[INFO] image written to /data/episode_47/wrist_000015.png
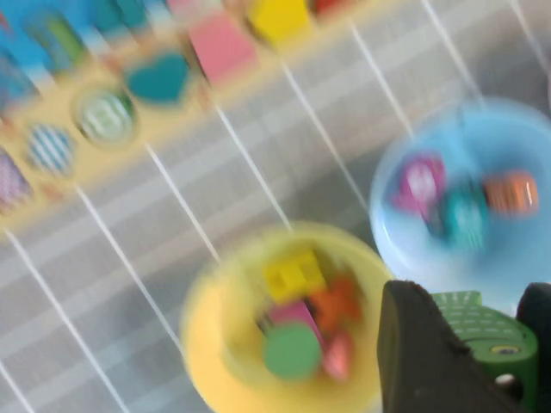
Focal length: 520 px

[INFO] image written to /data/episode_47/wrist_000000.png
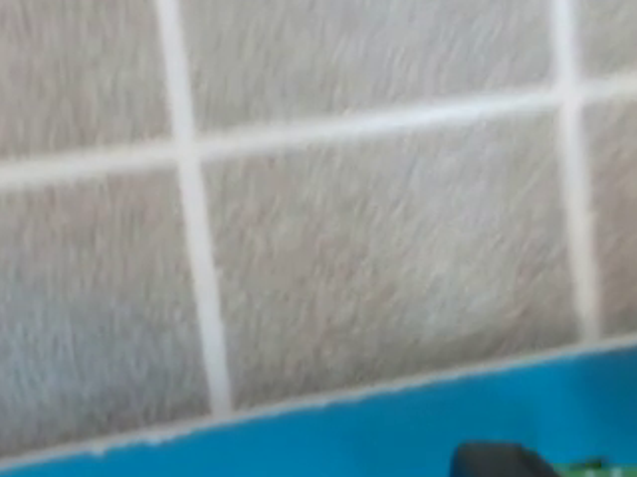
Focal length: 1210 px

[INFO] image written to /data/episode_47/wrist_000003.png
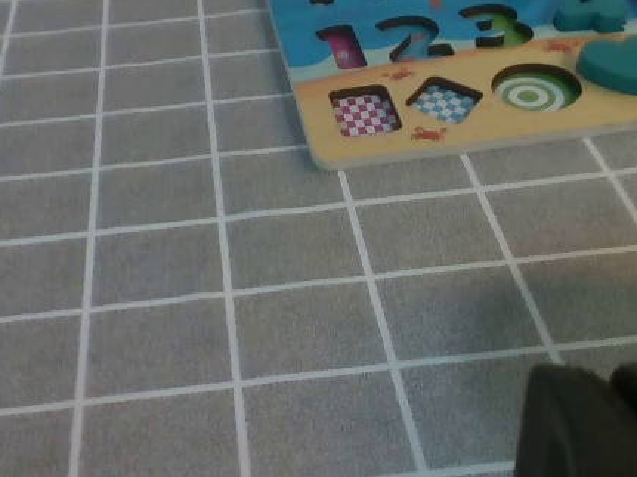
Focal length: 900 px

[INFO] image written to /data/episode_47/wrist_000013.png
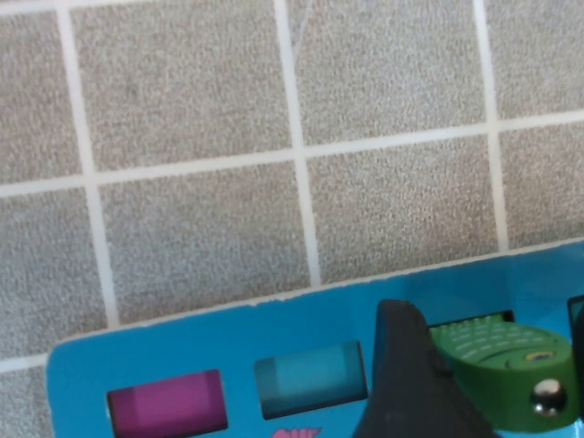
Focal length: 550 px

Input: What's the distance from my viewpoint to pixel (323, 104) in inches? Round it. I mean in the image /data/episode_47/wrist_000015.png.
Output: 13in.
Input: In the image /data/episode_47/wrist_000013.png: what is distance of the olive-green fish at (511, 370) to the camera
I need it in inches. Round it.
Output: 4in.
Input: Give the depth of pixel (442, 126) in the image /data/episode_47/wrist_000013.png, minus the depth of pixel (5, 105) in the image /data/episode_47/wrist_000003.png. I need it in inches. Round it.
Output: -10in.
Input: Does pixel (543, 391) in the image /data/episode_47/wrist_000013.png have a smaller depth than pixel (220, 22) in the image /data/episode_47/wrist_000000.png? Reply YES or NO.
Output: YES.
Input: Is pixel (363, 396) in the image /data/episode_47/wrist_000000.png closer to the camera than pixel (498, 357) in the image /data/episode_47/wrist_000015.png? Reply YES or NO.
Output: NO.
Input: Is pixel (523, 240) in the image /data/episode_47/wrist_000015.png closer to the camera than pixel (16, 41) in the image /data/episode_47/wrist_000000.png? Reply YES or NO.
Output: NO.
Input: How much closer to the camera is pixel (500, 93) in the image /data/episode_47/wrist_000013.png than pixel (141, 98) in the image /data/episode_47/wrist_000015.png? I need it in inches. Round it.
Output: 7in.
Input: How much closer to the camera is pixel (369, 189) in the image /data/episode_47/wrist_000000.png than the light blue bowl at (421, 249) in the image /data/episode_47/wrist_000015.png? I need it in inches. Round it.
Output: 6in.
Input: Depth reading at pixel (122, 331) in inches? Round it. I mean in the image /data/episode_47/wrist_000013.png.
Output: 5in.
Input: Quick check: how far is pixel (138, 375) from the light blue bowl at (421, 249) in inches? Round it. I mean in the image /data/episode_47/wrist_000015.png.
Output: 7in.
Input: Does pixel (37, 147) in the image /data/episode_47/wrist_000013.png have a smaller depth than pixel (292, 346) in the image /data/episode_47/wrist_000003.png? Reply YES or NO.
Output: YES.
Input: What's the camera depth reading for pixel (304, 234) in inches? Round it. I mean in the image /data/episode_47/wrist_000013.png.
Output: 6in.
